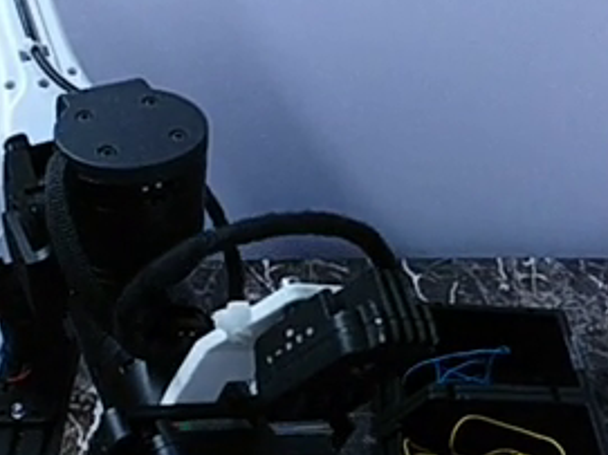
range to pixel (584, 57): 839 mm.
range to pixel (86, 70): 809 mm.
depth to pixel (512, 214): 947 mm.
camera range to pixel (37, 108): 376 mm.
depth to pixel (519, 400): 589 mm.
spatial distance pixel (86, 70) to pixel (512, 214): 540 mm.
pixel (389, 272) distance from lens: 216 mm.
measured depth of pixel (438, 189): 919 mm.
